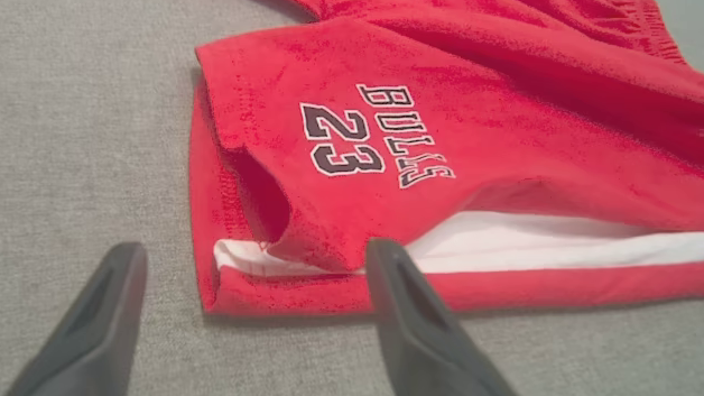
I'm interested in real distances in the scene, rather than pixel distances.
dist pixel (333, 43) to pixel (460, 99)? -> About 0.06 m
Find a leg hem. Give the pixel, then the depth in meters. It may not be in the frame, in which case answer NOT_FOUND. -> (220, 227), 0.19 m
